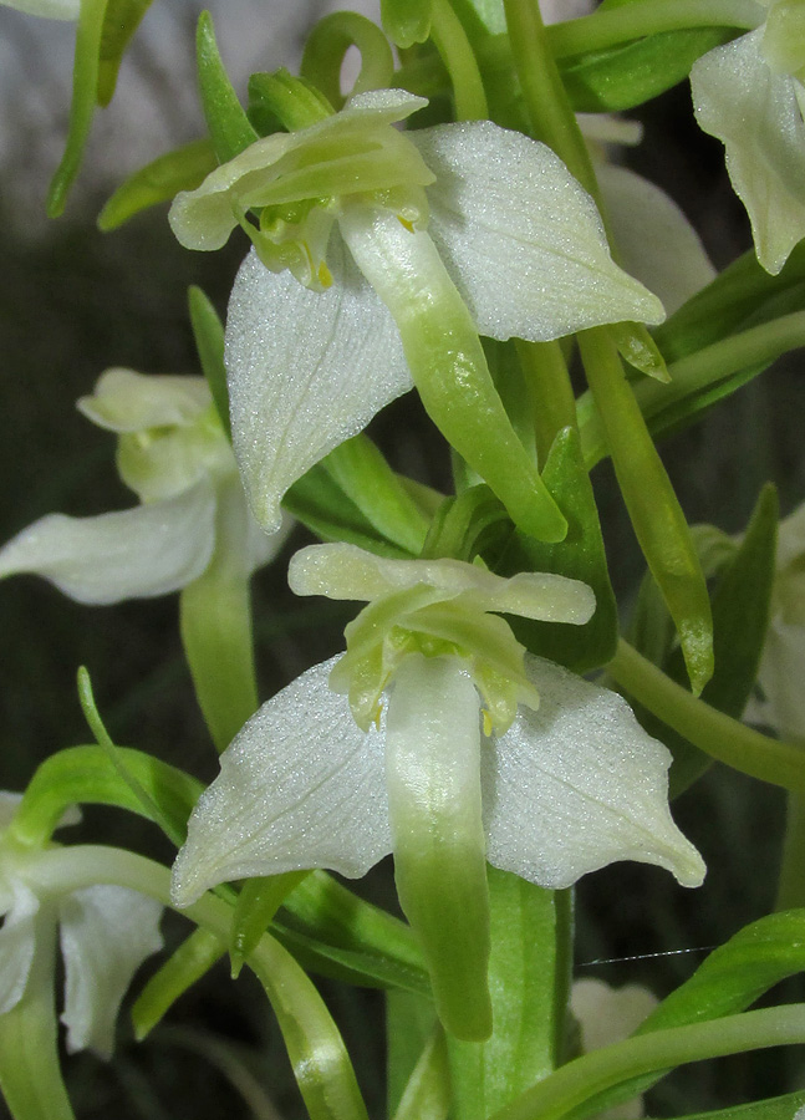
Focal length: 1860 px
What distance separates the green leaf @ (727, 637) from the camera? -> 7.7cm
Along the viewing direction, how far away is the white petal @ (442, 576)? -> 5.7cm
